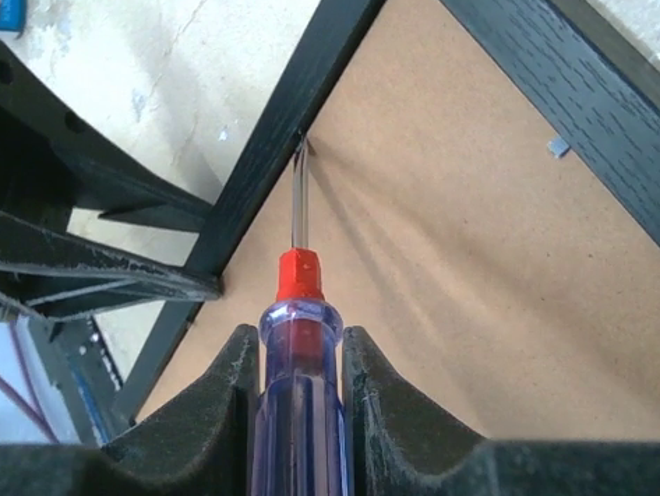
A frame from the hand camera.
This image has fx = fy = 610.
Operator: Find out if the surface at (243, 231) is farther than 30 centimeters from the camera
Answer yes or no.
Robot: no
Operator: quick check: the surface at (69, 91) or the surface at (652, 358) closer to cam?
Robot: the surface at (652, 358)
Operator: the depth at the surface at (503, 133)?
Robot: approx. 15.9 centimeters
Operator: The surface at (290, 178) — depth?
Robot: approx. 22.3 centimeters
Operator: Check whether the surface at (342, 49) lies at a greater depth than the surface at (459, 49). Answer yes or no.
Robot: yes
